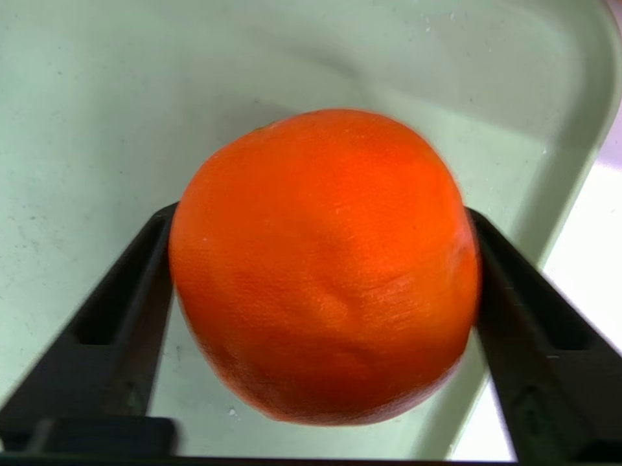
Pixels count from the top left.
From where this photo was taken, how far away is the spot at <147, 140> in centimeters? Tell me briefly. -> Roughly 13.5 cm from the viewpoint.
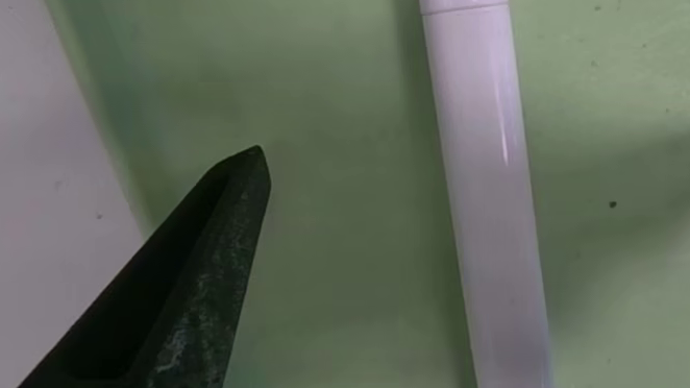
From where this photo was taken, how far away is the spot at <679, 235> in centimeters? Tell me briefly. -> Roughly 12.9 cm from the viewpoint.
